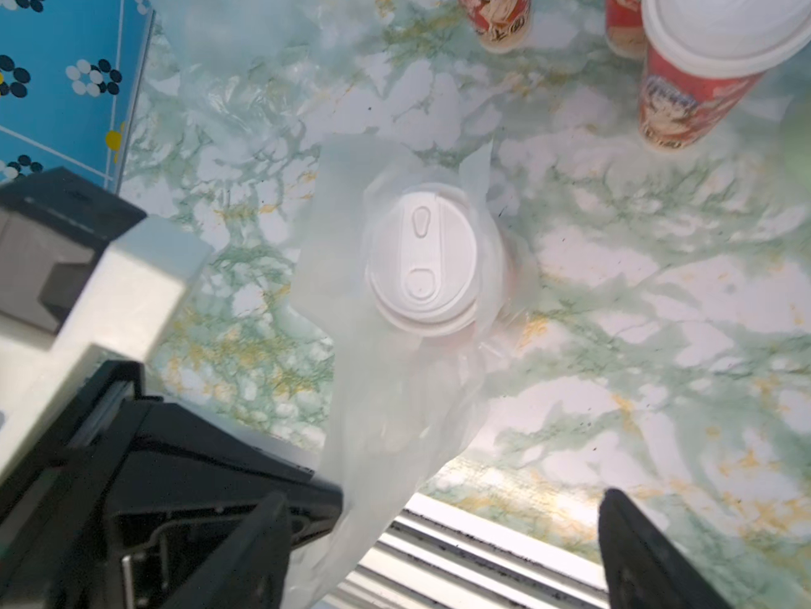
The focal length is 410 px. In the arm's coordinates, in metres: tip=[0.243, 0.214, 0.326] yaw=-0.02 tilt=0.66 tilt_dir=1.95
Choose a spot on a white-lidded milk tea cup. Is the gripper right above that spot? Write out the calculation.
White-lidded milk tea cup: pixel (423, 263)
Spot straight below the gripper: (527, 384)
Error right in the picture: about -0.049 m
Error up in the picture: about 0.080 m
Picture right, in the arm's axes = (cos(yaw), sin(yaw)) = (cos(-0.02), sin(-0.02)) = (1.000, -0.020)
Picture up, in the arm's axes = (-sin(yaw), cos(yaw)) = (0.020, 1.000)
Move = error right * picture right + error up * picture up = -0.049 * (1.000, -0.020) + 0.080 * (0.020, 1.000) = (-0.047, 0.081) m
Target = tip + move = (0.243, 0.214) + (-0.047, 0.081) = (0.196, 0.295) m
Length of the move = sqrt((-0.047)^2 + 0.081^2) = 0.094 m
Lined up (within 0.02 m)? 0.094 >= 0.02, so no
